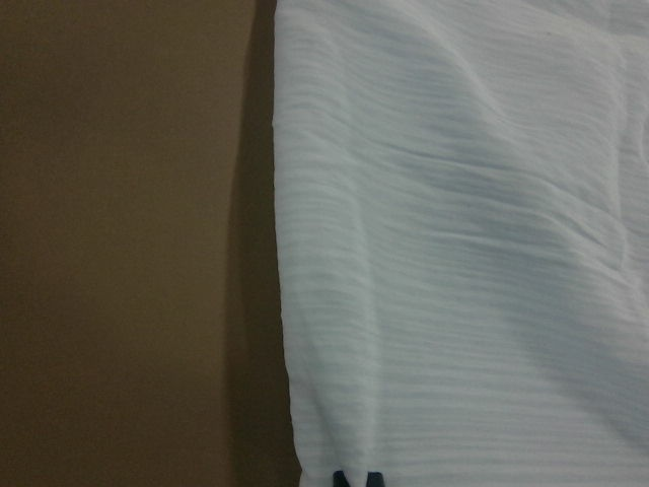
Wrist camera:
<question>Seen from the camera, which is farther off, point 428,454 or point 584,321?
A: point 584,321 B: point 428,454</question>
<answer>A: point 584,321</answer>
<question>Is point 168,159 set back farther from the camera than point 568,294?
A: No B: Yes</question>
<answer>A: No</answer>
<question>In this image, is point 50,315 over 12in away from the camera?
A: Yes B: No</question>
<answer>B: No</answer>
<question>Verify: point 464,67 has smaller depth from the camera than point 211,250.
A: No B: Yes</question>
<answer>A: No</answer>
<question>Work out how far point 50,315 is from point 168,159.
A: 1.4in B: 0.4in C: 2.6in D: 0.7in</question>
<answer>C: 2.6in</answer>
<question>How far is point 584,321 away from point 211,250?
A: 13.5in B: 6.3in</question>
<answer>B: 6.3in</answer>
<question>Compute the norm of the vector from point 428,454 to point 568,294.
A: 1.7in B: 7.5in C: 0.8in D: 3.6in</question>
<answer>D: 3.6in</answer>
